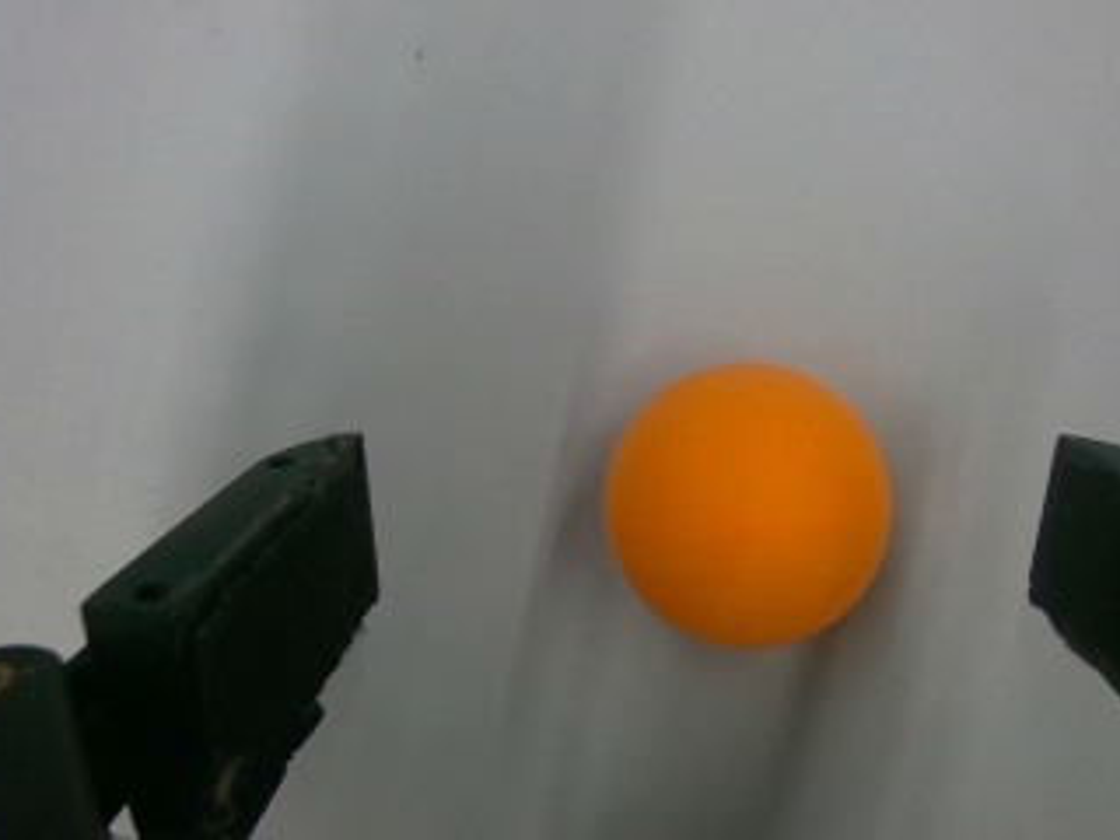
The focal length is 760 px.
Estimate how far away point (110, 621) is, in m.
0.058
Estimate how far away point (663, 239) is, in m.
0.134
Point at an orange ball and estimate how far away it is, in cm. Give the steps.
Location: (747, 477)
Edges: (607, 505), (890, 505)
Size in pixels = 890 - 607 = 283 px
True size ≈ 3.9 cm
Distance from the camera = focal length × true size / size in pixels = 760 × 3.9 / 283 = 10.5 cm
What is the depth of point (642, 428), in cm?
10.6
